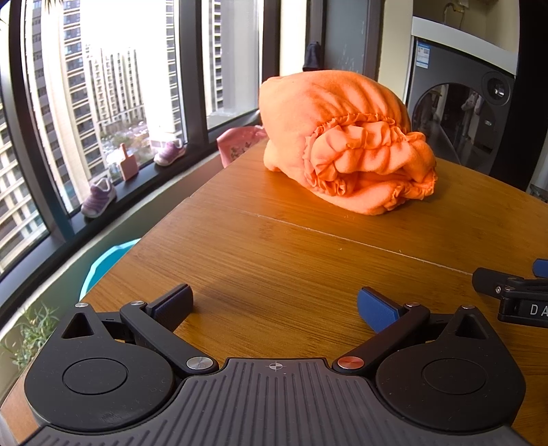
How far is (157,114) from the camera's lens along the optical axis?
94.8 centimetres

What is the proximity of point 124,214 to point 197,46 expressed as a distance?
740 millimetres

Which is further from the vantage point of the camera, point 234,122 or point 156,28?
point 234,122

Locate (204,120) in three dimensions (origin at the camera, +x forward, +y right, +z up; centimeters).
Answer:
(103.6, -31.0, 47.3)

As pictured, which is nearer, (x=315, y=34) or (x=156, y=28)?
(x=156, y=28)

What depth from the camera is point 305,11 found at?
3.662ft

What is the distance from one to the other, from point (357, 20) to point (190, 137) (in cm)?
114.4

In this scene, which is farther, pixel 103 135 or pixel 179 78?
pixel 179 78

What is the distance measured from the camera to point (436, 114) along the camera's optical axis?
3.459ft

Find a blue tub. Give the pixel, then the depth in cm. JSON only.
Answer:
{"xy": [103, 264], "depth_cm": 59.6}

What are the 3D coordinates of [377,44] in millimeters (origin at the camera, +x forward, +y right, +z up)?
(1044, 572, 1006)

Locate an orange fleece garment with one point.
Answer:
(346, 137)

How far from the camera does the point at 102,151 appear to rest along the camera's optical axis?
79.6cm

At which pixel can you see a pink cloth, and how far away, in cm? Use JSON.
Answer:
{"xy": [240, 144], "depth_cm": 89.8}

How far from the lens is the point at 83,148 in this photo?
28.15 inches

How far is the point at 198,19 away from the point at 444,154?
141.9 cm

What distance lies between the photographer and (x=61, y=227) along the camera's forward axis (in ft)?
2.04

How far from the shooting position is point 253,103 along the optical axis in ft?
5.16

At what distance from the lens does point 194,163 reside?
3.430 ft

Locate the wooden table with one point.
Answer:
(274, 247)

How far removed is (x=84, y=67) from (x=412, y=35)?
1.48m

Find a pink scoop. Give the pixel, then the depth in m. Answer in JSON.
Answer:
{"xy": [127, 164], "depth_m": 0.857}
